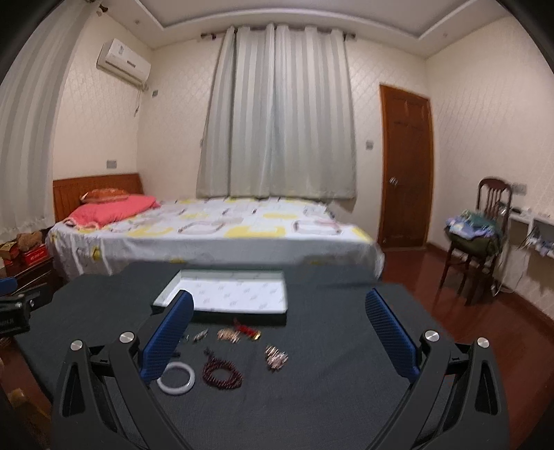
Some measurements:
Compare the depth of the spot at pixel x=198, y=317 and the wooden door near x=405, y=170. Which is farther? The wooden door near x=405, y=170
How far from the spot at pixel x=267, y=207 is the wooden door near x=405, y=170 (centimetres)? 176 cm
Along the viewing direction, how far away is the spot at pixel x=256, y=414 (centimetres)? 22 cm
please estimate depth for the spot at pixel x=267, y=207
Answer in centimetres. 166 cm
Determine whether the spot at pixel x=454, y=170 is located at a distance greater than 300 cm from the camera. No
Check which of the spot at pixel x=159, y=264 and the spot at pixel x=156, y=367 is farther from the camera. The spot at pixel x=159, y=264
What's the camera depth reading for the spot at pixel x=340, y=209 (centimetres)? 226 cm
